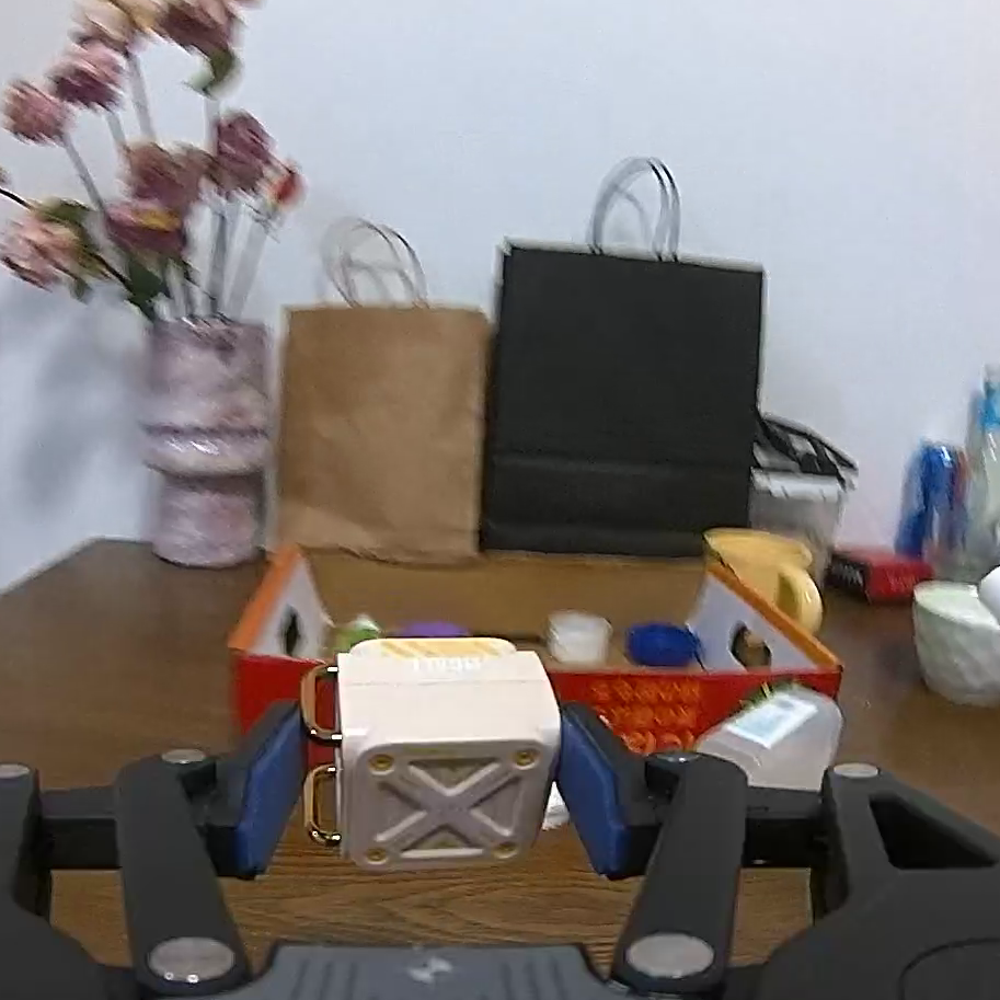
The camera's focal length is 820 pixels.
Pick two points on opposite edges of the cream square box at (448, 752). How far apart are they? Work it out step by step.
True size ≈ 4.6 cm
Edges: (448, 639), (448, 863)
Apparent size = 863 - 639 = 224 px
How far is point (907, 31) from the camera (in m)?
0.737
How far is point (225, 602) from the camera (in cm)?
69.0
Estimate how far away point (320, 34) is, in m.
0.780
